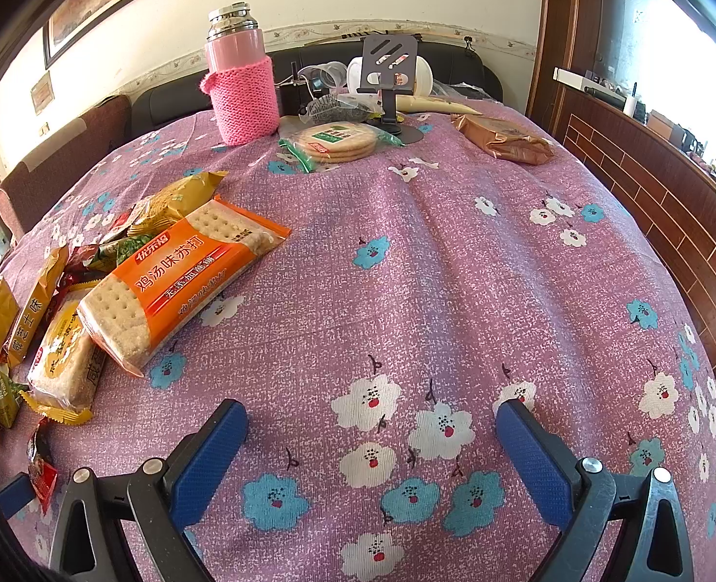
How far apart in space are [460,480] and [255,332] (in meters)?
0.109

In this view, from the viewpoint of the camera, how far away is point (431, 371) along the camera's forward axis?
0.116 metres

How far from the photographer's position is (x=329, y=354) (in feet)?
0.416

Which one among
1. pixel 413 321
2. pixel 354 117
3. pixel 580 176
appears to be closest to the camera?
pixel 413 321

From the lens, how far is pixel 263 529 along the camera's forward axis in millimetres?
78

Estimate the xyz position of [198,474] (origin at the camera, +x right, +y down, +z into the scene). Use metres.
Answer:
(-0.048, 0.052, 0.066)

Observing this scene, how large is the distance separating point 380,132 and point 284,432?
27.1cm

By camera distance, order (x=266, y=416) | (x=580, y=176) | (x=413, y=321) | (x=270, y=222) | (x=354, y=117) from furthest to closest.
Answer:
(x=354, y=117), (x=580, y=176), (x=270, y=222), (x=413, y=321), (x=266, y=416)

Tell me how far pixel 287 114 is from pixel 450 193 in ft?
0.952

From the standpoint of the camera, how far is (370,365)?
12.1 centimetres

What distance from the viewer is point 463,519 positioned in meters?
0.077

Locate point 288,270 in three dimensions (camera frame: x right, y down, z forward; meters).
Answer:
(-0.038, -0.011, 0.160)

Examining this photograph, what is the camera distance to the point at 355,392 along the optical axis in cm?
11.5

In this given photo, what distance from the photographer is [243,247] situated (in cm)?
15.5

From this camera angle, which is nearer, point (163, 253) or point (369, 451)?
point (369, 451)

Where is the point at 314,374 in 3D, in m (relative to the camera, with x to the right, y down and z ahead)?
(-0.018, 0.035, 0.121)

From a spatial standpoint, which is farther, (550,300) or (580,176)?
(580,176)

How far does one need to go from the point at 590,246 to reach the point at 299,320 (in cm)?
18.9

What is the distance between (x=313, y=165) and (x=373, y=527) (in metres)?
0.249

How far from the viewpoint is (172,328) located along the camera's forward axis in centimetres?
12.4

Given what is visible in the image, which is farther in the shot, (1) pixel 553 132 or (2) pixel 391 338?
(1) pixel 553 132

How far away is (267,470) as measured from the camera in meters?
0.094

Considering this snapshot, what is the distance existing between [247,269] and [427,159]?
17.9cm
